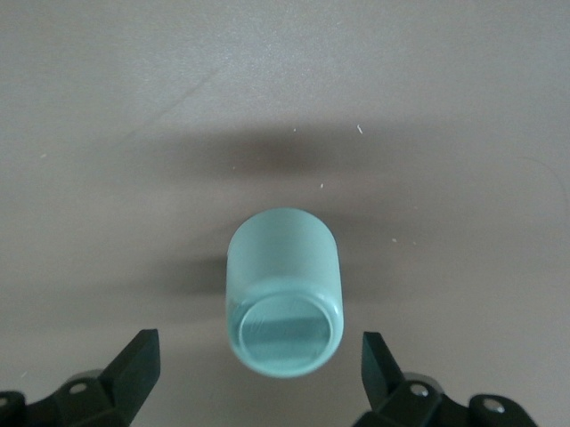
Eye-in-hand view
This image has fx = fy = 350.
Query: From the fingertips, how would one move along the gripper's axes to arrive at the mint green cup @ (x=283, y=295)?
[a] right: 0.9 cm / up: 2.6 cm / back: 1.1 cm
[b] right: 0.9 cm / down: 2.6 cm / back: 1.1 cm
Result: [a]
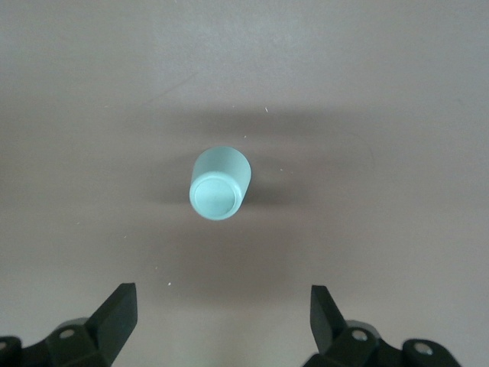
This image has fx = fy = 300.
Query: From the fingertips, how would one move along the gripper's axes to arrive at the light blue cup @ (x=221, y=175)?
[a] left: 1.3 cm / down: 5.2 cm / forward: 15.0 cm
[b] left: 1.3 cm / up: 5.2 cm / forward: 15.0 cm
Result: [b]
